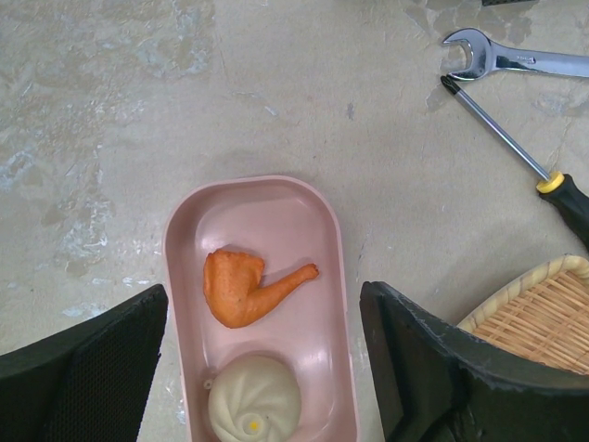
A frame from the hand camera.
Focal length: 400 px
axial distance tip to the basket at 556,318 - 4.5 centimeters
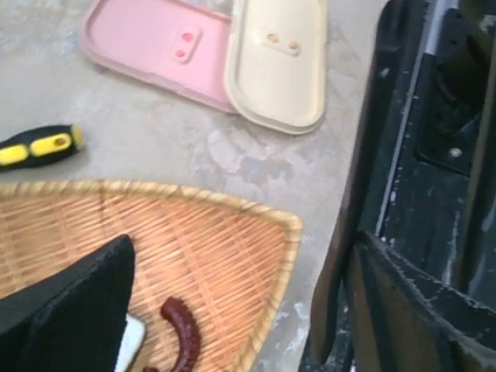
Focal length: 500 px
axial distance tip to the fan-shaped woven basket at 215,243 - 12.2 centimeters
